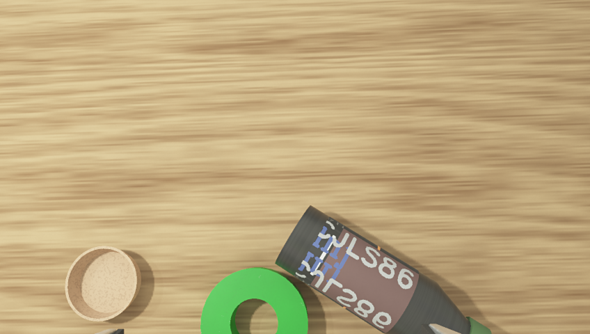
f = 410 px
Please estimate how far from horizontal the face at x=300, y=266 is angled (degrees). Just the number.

40

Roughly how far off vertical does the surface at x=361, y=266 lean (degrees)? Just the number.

78

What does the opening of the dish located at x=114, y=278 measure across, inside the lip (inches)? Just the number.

2

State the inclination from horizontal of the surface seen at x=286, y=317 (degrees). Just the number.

0

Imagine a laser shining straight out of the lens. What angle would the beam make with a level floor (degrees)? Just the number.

78

